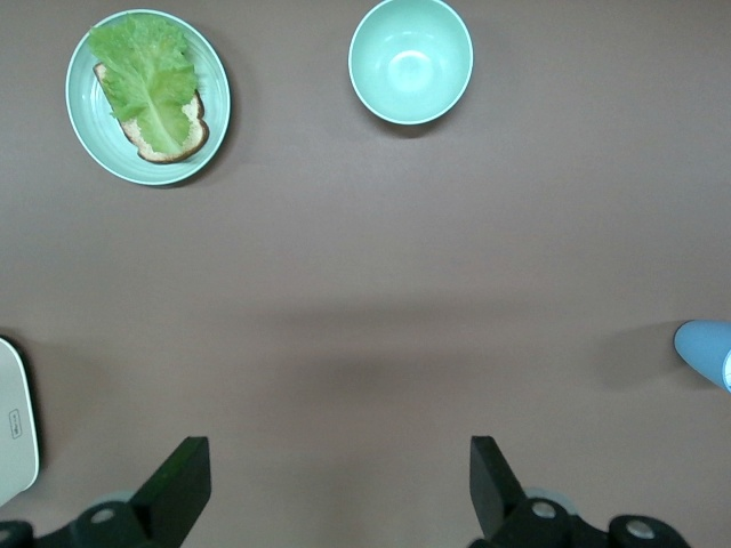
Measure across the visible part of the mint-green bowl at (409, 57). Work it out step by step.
True size ~ 13.7 cm
Opposite edges: (348, 62), (472, 62)
Size in pixels = 472 - 348 = 124 px
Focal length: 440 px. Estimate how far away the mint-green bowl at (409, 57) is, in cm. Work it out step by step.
Distance = focal length * true size / size in pixels = 440 * 13.7 / 124 = 48.6 cm
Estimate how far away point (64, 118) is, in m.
0.557
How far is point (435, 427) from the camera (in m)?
0.602
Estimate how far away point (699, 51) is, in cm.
51.4
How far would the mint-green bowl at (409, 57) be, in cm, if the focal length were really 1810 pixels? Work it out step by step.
Distance = focal length * true size / size in pixels = 1810 * 13.7 / 124 = 200.0 cm
